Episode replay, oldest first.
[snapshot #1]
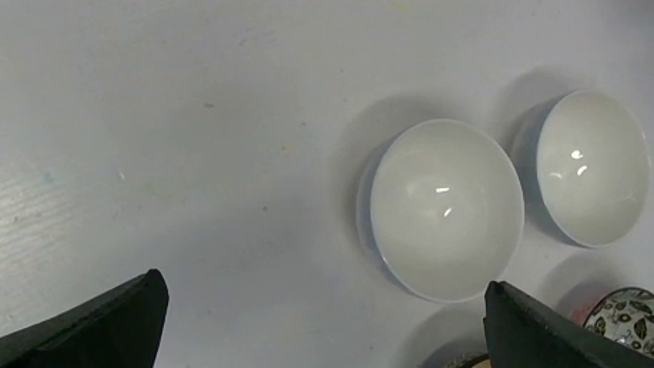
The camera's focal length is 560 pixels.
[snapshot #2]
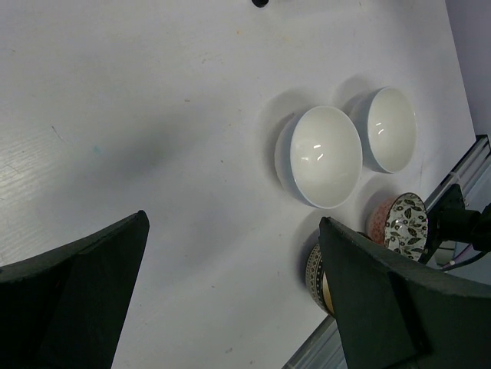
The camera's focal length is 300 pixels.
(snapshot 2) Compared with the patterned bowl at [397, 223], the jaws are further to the left in the image.
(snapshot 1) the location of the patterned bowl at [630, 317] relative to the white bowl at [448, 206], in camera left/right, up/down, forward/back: 16.7 cm right, 9.2 cm down and 6.0 cm forward
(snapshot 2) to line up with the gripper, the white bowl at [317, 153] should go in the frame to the left.
